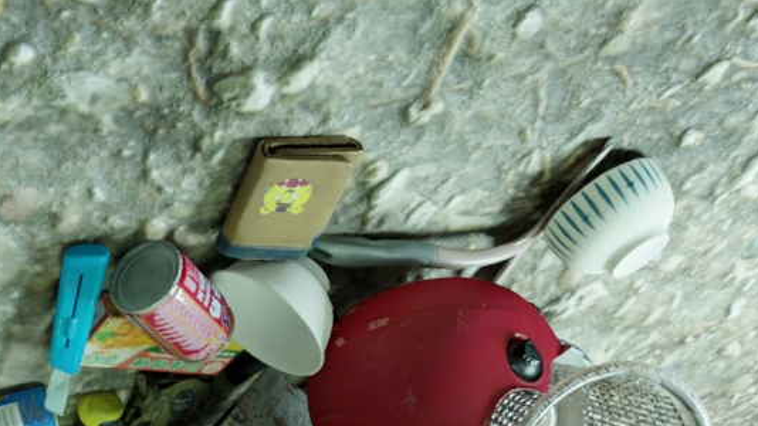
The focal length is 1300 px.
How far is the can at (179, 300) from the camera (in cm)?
103.1
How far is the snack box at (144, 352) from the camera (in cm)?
112.3
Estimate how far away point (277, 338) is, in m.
1.190
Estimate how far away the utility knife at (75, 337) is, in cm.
105.5
